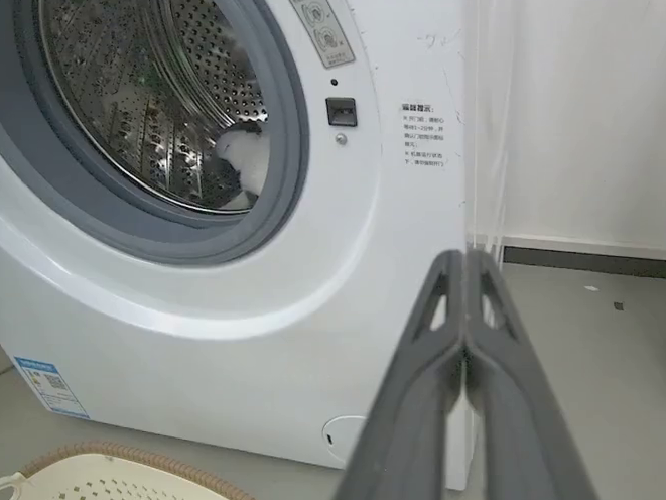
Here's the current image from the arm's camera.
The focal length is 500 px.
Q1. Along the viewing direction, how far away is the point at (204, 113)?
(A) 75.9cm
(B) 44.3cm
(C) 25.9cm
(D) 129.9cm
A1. (A) 75.9cm

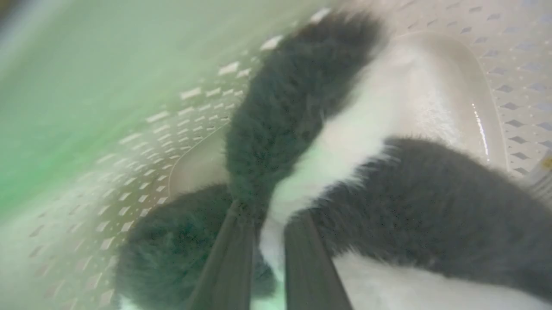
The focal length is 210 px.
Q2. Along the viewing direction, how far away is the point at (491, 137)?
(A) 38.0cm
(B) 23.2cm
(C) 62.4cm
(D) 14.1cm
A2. (D) 14.1cm

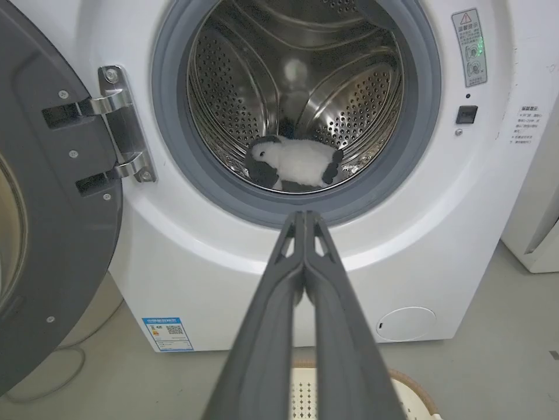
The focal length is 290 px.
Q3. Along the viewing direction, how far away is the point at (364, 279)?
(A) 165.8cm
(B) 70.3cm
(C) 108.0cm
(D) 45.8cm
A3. (D) 45.8cm

